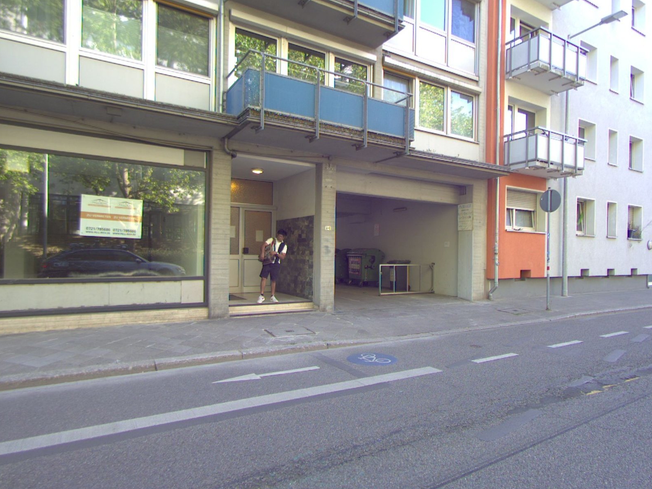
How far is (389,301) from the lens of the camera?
10712 mm

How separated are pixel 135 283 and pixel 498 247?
10268mm

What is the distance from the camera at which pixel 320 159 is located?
9.43 metres

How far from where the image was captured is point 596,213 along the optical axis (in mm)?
15589

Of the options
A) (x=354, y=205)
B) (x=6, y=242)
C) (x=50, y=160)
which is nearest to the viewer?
(x=50, y=160)

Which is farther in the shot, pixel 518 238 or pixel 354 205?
pixel 354 205

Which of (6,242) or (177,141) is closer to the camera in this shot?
(177,141)

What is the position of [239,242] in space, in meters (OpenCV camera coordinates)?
(-2.35, -0.06, 10.99)

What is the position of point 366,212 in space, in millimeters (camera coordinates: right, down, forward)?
(1671, -1269, 16866)

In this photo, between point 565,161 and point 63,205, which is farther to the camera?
point 63,205

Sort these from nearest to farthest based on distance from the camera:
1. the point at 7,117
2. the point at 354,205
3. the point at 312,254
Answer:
1. the point at 7,117
2. the point at 312,254
3. the point at 354,205

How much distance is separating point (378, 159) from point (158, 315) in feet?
20.2

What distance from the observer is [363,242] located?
17.0 metres

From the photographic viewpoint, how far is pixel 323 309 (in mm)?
9341

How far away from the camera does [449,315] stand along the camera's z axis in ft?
30.7

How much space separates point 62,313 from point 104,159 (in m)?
2.72

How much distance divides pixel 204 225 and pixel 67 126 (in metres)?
2.86

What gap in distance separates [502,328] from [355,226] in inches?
383

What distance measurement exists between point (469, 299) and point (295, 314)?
580 cm

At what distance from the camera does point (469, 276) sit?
12.2 m

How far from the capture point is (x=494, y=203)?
12285mm

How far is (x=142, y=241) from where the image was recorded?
56.4 ft

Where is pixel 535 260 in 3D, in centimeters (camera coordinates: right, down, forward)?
(701, 53, 1359)
